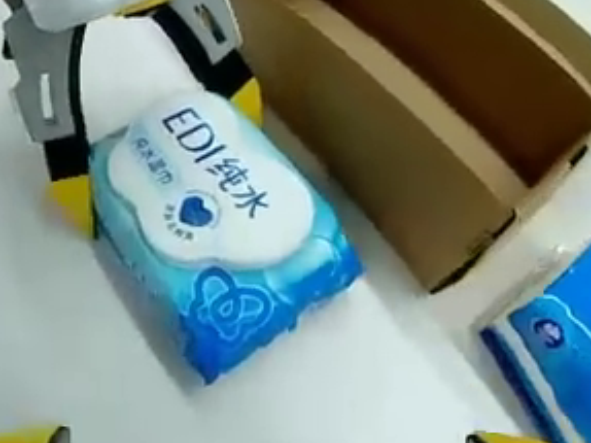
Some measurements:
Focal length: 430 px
Before the grasp: does the blue pack seen at [233, 246] fit within a 5 cm grip aperture?
=> no
Tell which is farther away: the blue pack seen at [233, 246] or the box seen at [439, 85]. Tell me briefly.
=> The box sits farther back.
